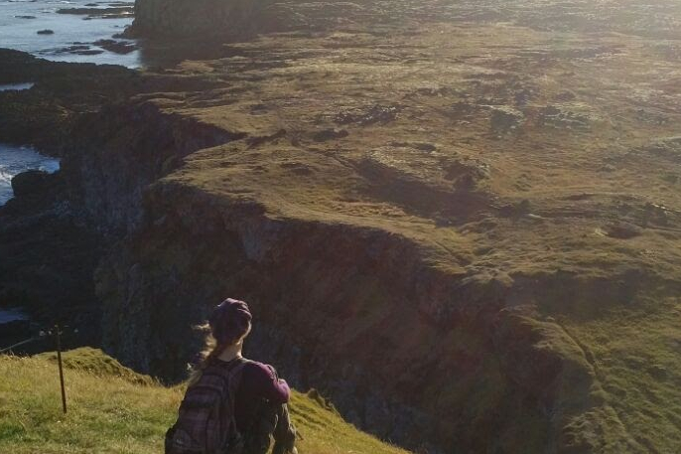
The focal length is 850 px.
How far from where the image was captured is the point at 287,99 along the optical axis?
46.2 m

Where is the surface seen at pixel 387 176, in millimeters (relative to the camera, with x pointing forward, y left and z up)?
(32023, -1765, 1912)

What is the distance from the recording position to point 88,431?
12.2 meters

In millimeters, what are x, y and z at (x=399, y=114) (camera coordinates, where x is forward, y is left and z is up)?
(42211, -2921, 5583)

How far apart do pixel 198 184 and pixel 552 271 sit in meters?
14.1

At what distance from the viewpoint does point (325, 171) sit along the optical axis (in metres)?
33.0

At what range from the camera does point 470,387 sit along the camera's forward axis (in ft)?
69.9

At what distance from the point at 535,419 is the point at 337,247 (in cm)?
924

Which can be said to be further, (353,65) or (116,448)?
(353,65)

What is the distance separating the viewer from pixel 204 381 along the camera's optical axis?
9913 millimetres

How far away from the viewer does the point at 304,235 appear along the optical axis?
27.2 m

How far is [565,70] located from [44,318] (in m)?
35.5

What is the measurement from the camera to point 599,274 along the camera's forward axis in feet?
75.6

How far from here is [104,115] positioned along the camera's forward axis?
4876 centimetres

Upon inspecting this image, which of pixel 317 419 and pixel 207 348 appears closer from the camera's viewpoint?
pixel 207 348

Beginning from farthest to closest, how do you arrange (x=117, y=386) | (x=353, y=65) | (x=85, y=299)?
(x=353, y=65) → (x=85, y=299) → (x=117, y=386)

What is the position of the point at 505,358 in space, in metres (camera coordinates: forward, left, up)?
(21.08, -4.04, -3.21)

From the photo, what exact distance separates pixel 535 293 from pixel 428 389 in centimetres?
375

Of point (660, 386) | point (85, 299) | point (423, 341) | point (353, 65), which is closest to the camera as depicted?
point (660, 386)

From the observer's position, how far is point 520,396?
20.1m

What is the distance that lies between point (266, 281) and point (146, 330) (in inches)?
234

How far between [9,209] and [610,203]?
3570 centimetres
